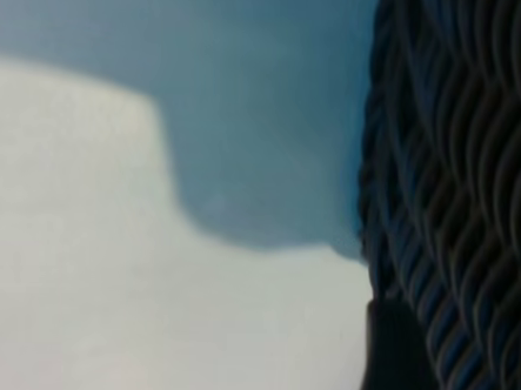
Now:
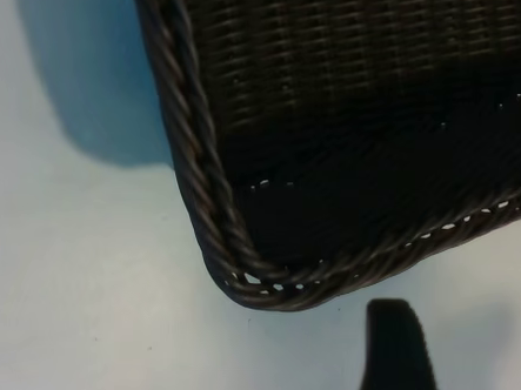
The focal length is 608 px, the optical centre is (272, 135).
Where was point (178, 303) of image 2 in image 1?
out of view
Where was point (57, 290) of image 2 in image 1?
out of view
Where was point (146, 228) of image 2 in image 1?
out of view
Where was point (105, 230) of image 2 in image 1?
out of view
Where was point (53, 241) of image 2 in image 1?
out of view
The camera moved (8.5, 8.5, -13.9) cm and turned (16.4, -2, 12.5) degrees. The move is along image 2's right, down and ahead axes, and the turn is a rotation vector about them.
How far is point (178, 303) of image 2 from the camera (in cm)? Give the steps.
Match in image 1: out of view, so can't triangulate
Depth ≈ 22.4 cm
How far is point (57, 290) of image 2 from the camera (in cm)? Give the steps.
Match in image 1: out of view, so can't triangulate
Depth ≈ 20.2 cm
